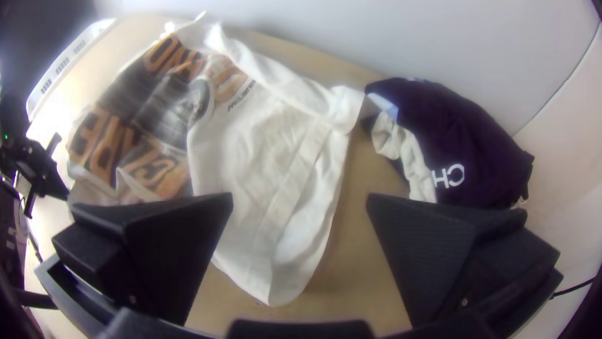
Question: Depth check: is the t-shirt located at (251,151) in front of the surface at (316,274) from the camera's point of view?
Answer: No

Question: Depth check: is the surface at (201,259) in front of the surface at (395,75) from the camera's point of view?
Answer: Yes

Question: Depth check: is the surface at (200,204) in front of the surface at (429,95) from the camera's point of view?
Answer: Yes

Question: From the camera's point of view, is the surface at (128,177) more than 10 centimeters away?
Answer: Yes

Question: The surface at (439,117) — depth?
Answer: 24.3 centimeters

